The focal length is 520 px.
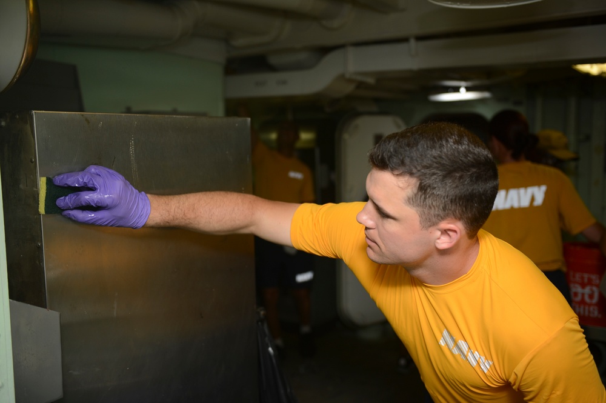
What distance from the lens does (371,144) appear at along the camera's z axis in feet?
13.2

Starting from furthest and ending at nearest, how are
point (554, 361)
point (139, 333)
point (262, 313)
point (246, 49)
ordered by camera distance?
point (246, 49)
point (262, 313)
point (139, 333)
point (554, 361)

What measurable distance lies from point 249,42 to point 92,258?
216cm

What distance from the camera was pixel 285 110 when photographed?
17.2ft

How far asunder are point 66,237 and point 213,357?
0.64 metres

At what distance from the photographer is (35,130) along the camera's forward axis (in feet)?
3.74

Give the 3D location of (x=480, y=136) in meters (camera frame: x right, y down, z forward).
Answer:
(1.51, -0.55, 4.39)

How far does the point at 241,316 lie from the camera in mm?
1718

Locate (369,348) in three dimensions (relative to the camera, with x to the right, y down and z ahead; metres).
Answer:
(0.51, 1.13, 3.97)

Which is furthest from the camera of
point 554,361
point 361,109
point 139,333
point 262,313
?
point 361,109

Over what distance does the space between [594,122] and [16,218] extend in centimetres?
429

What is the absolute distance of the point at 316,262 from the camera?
13.4 ft

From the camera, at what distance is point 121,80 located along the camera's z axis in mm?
2740

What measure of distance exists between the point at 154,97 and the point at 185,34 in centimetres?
46

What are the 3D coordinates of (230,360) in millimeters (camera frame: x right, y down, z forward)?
(-236, 518, 1687)

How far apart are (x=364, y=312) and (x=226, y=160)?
8.71 ft

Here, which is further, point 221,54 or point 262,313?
point 221,54

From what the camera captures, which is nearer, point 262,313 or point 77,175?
point 77,175

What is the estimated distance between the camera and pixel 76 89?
229cm

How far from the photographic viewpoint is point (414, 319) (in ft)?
4.62

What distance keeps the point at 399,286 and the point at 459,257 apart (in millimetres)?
249

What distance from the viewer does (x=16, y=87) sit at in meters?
1.96

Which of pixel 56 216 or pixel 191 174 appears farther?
pixel 191 174
